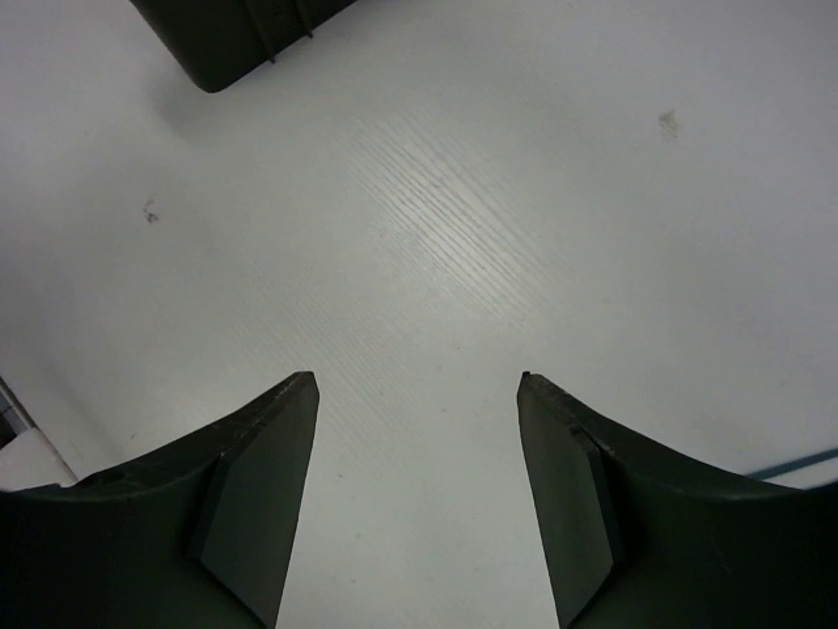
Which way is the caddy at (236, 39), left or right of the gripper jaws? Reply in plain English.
Relative to the gripper, the caddy at (236, 39) is on the left.
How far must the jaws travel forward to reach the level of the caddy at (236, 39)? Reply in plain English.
Along the gripper's pointing direction, the caddy at (236, 39) lies ahead of the fingertips by 267 millimeters.
